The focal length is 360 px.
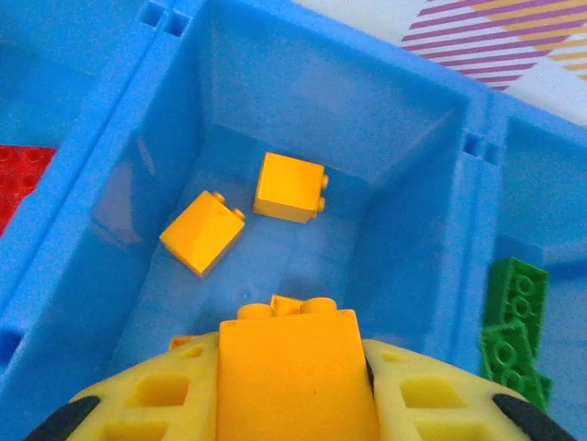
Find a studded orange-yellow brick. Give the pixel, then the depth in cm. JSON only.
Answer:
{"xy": [290, 354], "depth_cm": 7.5}

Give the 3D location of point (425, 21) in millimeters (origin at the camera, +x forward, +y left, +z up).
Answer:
(263, -100, 147)

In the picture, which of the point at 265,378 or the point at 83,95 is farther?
the point at 83,95

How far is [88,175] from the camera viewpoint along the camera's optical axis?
127mm

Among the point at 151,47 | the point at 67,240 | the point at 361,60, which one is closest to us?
the point at 67,240

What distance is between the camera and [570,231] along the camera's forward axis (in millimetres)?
247

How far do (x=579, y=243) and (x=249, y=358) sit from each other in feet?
0.901

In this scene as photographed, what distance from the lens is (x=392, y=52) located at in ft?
0.550

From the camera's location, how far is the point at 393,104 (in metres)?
0.186

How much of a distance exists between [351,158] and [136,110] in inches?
5.87

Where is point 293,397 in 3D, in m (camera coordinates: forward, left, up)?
(0.072, -0.001, -0.035)

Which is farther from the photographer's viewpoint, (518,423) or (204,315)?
(204,315)

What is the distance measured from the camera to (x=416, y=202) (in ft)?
0.623

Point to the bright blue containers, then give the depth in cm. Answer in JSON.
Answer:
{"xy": [404, 119], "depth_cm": 19.4}

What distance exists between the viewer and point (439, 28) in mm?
262

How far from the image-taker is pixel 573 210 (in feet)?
0.742

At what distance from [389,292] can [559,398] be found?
0.159 meters

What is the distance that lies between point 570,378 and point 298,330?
252mm

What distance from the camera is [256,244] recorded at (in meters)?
0.244
